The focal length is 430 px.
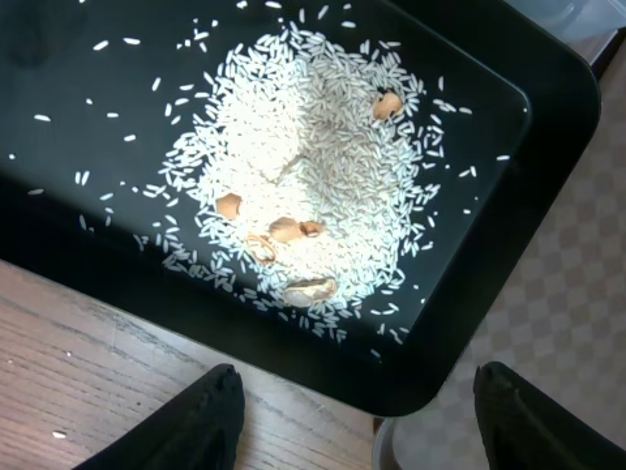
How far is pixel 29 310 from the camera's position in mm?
226

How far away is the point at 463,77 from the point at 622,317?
0.569 ft

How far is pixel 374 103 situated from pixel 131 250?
14.0 centimetres

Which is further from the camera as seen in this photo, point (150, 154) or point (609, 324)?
point (609, 324)

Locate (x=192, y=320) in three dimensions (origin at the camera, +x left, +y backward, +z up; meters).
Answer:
(0.055, -0.203, -0.040)

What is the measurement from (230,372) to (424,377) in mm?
147

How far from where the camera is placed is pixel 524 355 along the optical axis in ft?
0.784

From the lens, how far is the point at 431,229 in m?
0.222

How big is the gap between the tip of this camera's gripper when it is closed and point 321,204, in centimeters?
12.7

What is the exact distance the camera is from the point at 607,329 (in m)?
0.238

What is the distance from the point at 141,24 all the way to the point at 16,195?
99 millimetres

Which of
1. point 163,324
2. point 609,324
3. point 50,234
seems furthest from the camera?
point 609,324

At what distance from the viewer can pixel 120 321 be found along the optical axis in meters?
0.229

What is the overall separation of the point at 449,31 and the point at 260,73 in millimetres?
93

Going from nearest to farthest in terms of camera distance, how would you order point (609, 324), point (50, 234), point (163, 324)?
point (163, 324) < point (50, 234) < point (609, 324)

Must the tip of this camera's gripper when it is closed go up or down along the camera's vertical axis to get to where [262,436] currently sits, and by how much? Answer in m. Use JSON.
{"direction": "down", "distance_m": 0.082}

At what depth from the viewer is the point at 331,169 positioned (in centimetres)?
20.9

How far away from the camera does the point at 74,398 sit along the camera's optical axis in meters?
0.237

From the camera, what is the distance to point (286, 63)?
7.96 inches

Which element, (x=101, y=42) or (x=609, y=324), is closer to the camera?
(x=101, y=42)

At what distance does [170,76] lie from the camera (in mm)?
202

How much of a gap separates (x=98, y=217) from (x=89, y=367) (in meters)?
0.082

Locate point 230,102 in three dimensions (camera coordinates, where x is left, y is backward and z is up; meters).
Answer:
(0.038, -0.205, 0.062)

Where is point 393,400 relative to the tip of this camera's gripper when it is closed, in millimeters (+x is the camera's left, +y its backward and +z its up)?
(-31, -113, -49)

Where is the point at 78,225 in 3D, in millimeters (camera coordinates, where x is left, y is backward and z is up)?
(112, -215, 5)

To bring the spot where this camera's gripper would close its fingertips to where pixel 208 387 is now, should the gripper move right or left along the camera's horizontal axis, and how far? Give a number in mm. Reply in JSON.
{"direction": "left", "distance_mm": 28}

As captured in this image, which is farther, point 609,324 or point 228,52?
point 609,324
